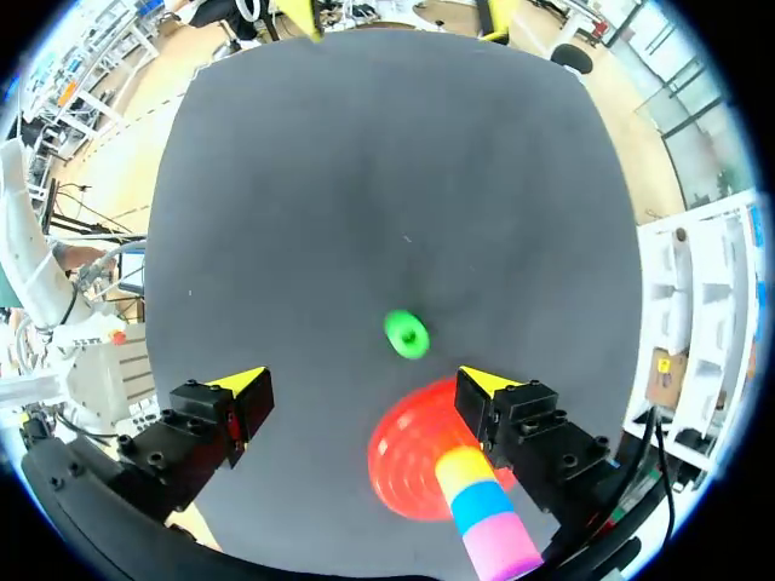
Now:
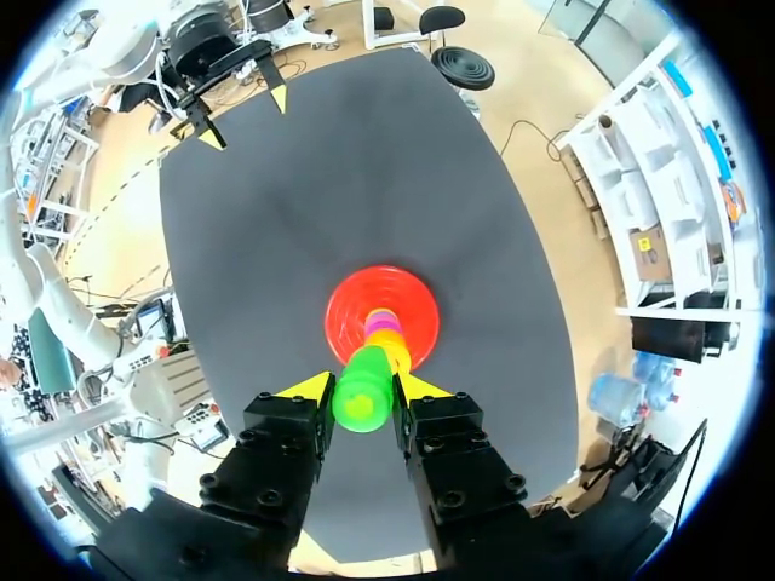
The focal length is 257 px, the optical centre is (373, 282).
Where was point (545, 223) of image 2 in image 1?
hidden
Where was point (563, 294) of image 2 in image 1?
hidden
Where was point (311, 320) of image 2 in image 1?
[352, 426]
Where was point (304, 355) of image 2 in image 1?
[320, 463]
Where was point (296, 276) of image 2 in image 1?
[351, 350]
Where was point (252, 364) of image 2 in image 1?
hidden
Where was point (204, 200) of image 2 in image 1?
[230, 139]
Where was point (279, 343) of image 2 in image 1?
[283, 434]
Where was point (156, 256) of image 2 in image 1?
hidden
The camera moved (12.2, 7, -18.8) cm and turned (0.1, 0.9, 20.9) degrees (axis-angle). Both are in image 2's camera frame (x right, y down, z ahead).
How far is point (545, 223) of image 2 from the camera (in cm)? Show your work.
In image 1: hidden, so can't triangulate
Depth ≈ 108.1 cm
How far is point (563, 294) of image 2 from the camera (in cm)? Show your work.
In image 1: hidden, so can't triangulate
Depth ≈ 106.3 cm
